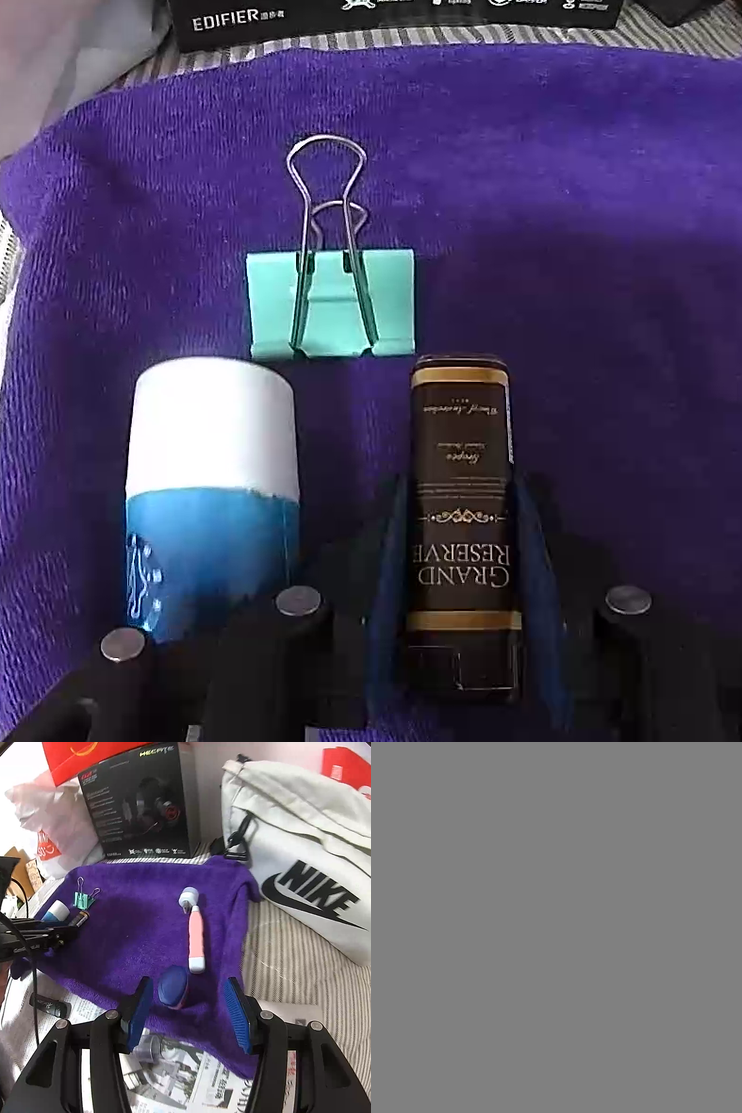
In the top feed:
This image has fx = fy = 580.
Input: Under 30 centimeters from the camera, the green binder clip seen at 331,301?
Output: yes
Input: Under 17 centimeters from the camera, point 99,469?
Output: yes
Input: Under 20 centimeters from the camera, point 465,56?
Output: yes
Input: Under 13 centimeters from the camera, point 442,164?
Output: no
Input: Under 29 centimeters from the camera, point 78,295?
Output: yes
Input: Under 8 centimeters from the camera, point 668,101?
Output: no
